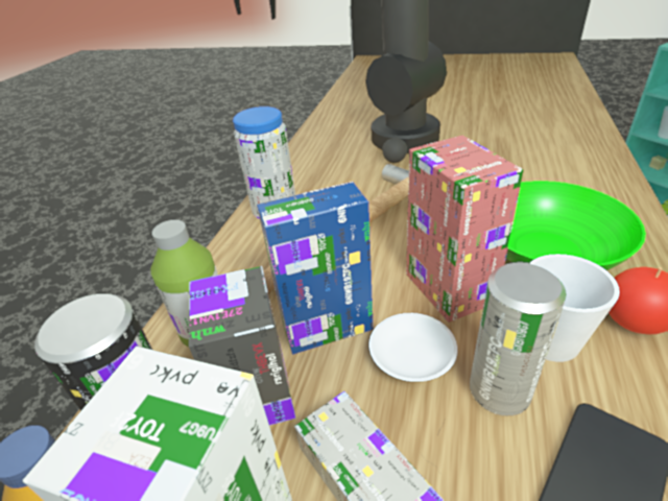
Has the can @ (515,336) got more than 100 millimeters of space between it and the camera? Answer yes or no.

Yes.

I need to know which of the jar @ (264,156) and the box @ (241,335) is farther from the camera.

The jar.

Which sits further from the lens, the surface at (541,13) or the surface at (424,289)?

The surface at (541,13).

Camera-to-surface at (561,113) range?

879 millimeters.

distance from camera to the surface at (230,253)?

598 millimeters.

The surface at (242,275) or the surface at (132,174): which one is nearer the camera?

The surface at (242,275).

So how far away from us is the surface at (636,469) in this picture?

330 millimeters.

